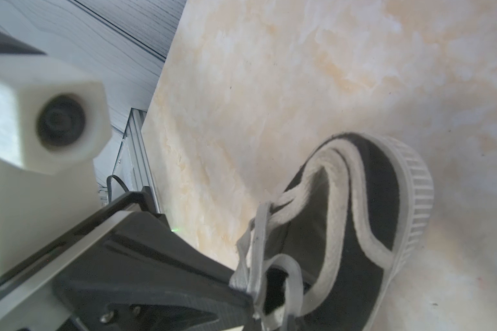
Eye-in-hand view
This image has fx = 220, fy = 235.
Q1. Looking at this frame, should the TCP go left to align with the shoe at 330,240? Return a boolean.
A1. False

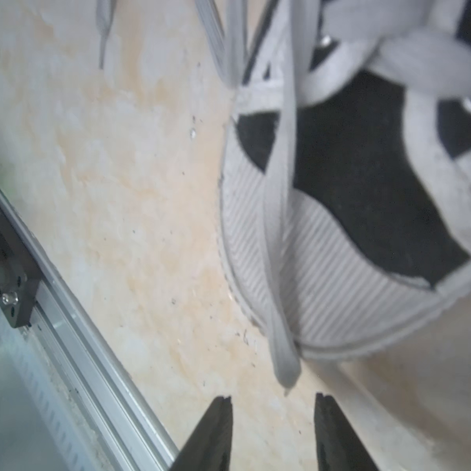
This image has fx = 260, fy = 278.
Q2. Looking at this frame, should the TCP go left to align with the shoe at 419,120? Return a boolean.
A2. False

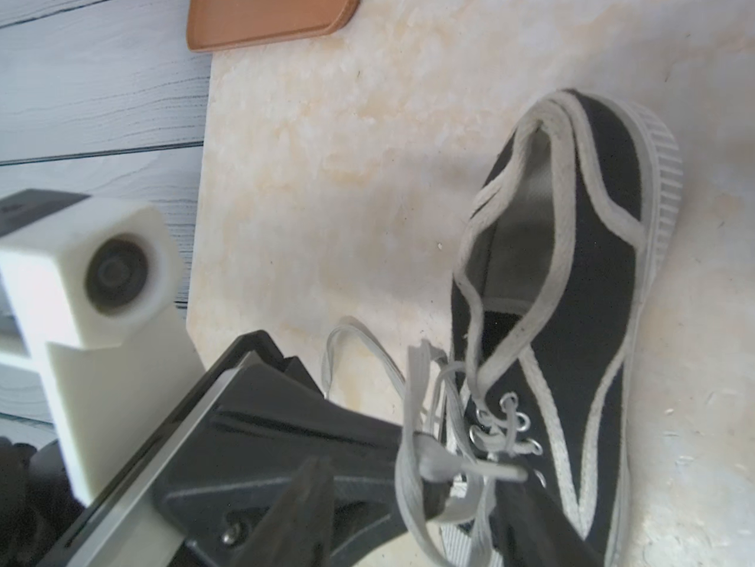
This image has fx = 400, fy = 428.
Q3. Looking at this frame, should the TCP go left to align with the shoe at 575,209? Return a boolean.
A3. False

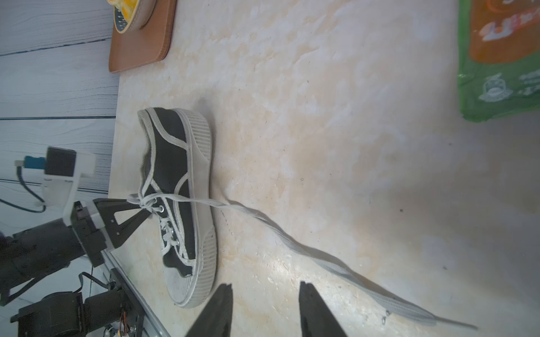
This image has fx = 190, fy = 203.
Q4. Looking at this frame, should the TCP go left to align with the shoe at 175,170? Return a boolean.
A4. True

